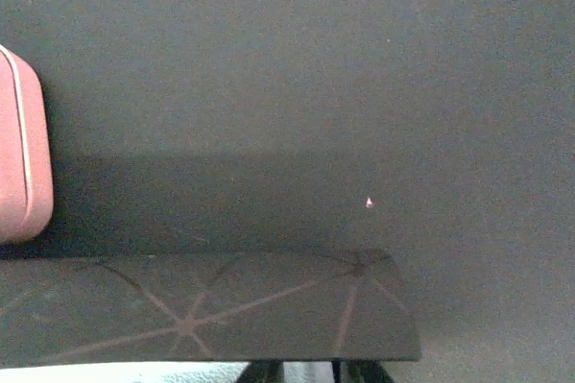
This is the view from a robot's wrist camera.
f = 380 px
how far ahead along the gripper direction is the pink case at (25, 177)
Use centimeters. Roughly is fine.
about 4 cm
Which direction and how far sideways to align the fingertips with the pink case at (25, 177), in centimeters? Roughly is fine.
9 cm left
